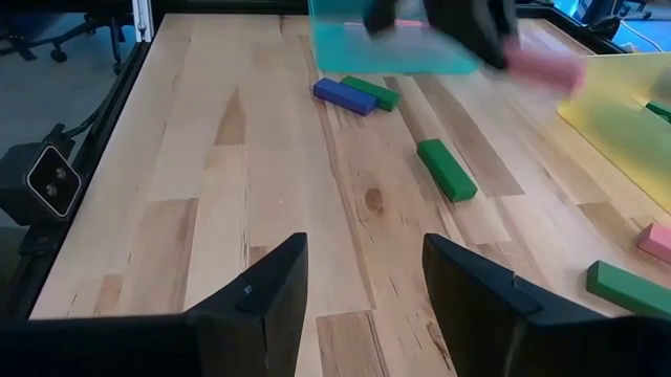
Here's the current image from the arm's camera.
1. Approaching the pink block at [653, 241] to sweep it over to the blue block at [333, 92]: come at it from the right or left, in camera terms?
Right
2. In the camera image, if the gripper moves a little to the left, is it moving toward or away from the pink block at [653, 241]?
Away from
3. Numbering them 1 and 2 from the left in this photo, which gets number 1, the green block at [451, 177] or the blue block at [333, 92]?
The blue block
